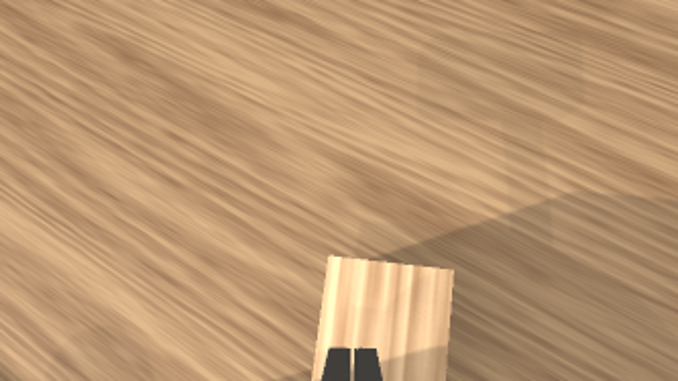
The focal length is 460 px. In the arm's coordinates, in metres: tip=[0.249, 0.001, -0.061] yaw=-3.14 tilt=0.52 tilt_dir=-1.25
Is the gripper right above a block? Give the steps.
Block: pixel (400, 335)
Going straight down, the gripper lands at: (364, 358)
Error right in the image ≈ 0.012 m
Error up in the image ≈ 0.008 m
Image right, in the arm's axes = (cos(yaw), sin(yaw)) = (cos(-3.14), sin(-3.14)) = (-1.000, -0.002)
Image up, in the arm's axes = (-sin(yaw), cos(yaw)) = (0.002, -1.000)
Move = error right * image right + error up * image up = 0.012 * (-1.000, -0.002) + 0.008 * (0.002, -1.000) = (-0.012, -0.008) m
Goal = tip + move = (0.249, 0.001) + (-0.012, -0.008) = (0.237, -0.007) m
Distance to move = sqrt((-0.012)^2 + (-0.008)^2) = 0.014 m
Lined up (within 0.02 m)? 0.014 < 0.02, so yes
